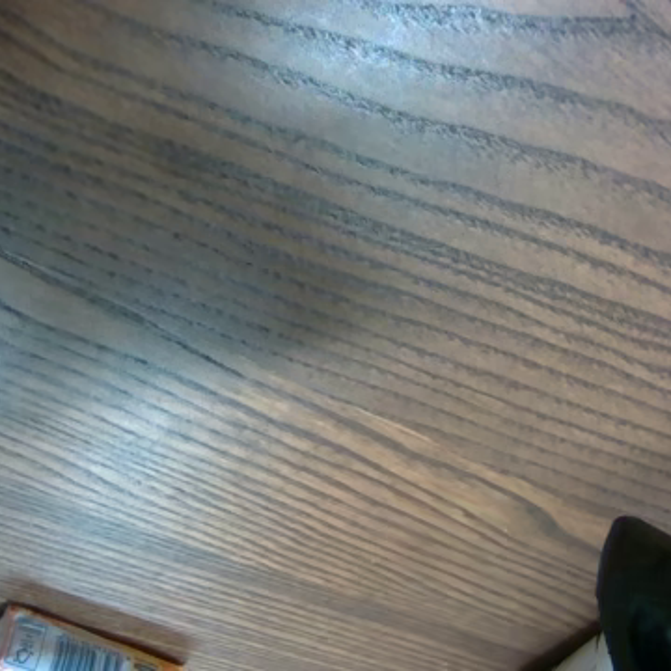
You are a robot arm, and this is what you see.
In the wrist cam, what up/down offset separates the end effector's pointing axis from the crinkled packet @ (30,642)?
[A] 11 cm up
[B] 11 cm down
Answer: B
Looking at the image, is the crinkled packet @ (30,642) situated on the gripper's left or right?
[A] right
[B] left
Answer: B
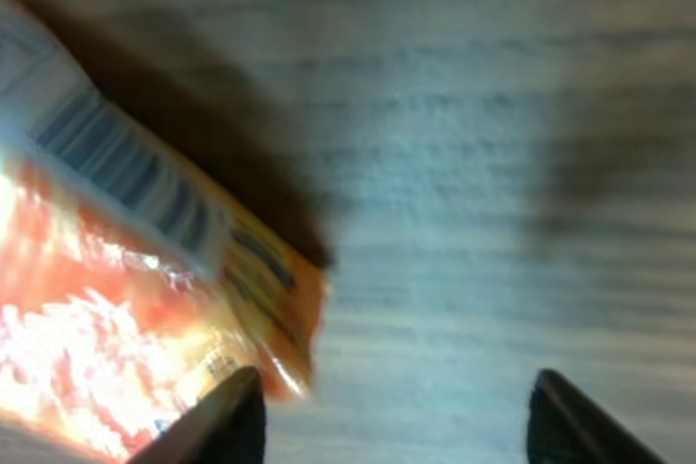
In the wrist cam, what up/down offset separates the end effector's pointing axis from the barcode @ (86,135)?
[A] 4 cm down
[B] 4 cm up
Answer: B
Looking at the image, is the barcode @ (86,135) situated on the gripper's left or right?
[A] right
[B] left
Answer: B
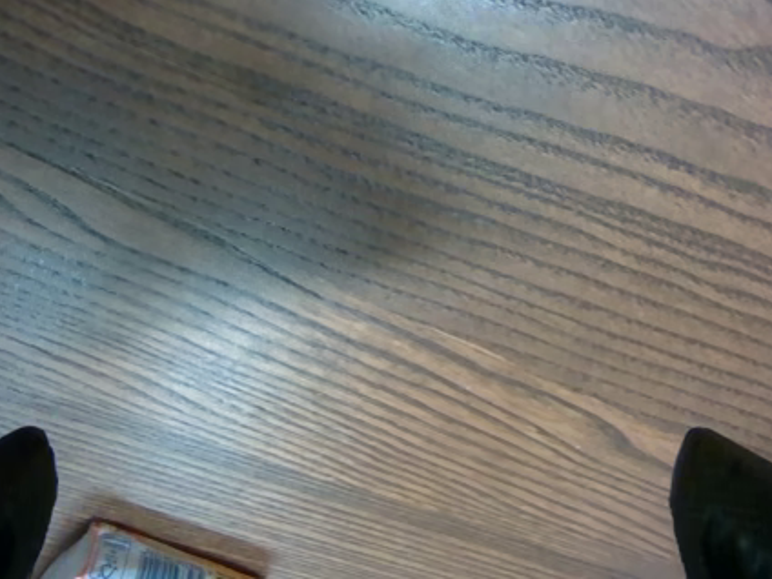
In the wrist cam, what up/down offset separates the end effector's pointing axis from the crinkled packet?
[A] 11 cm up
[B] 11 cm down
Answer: B
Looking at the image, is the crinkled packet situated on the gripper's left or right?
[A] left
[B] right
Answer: A
